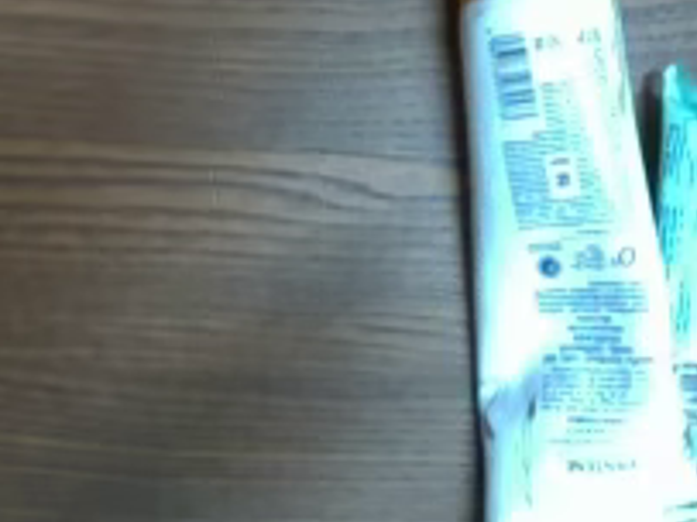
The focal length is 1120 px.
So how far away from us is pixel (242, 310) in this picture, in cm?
36.7 cm
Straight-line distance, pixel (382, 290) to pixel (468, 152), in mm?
55 mm
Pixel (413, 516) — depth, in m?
0.373 m
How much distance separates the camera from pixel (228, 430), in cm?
36.8 cm
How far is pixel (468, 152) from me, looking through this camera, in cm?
34.7 cm
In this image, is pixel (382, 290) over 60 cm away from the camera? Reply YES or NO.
NO
